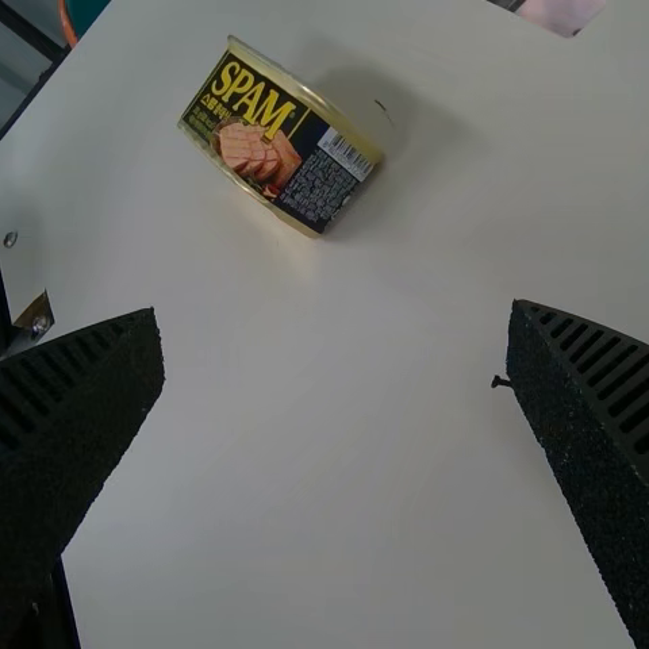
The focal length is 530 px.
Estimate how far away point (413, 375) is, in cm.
21.5
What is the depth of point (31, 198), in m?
0.450
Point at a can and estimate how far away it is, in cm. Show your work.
Pixel: (276, 135)
Endpoints: (238, 183), (311, 90)
Apparent span = sqrt((311 - 238)^2 + (183 - 90)^2) = 118 px
Real span ≈ 4.9 cm
Depth = focal length * real span / apparent span = 530 * 4.9 / 118 = 22.0 cm
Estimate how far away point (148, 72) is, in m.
0.412
